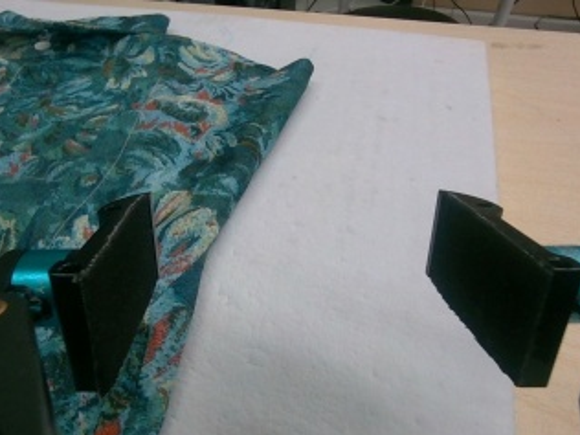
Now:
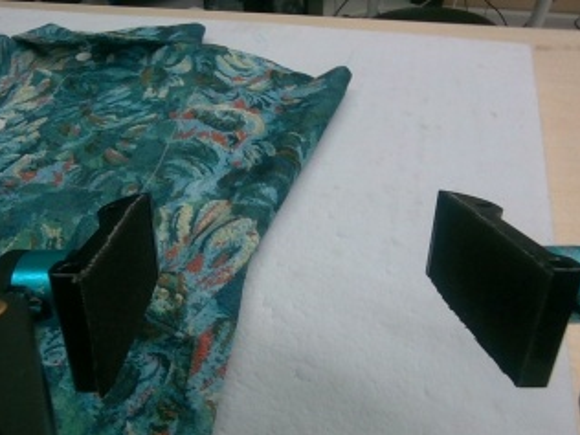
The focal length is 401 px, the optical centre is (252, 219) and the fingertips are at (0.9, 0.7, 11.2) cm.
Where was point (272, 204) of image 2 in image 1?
[232, 194]
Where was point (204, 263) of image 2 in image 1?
[162, 252]
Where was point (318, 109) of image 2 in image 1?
[280, 101]
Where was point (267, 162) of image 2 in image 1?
[228, 153]
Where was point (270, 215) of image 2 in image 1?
[230, 206]
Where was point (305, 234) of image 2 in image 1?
[264, 223]
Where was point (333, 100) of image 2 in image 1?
[295, 91]
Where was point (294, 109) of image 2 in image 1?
[257, 100]
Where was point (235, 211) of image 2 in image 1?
[195, 202]
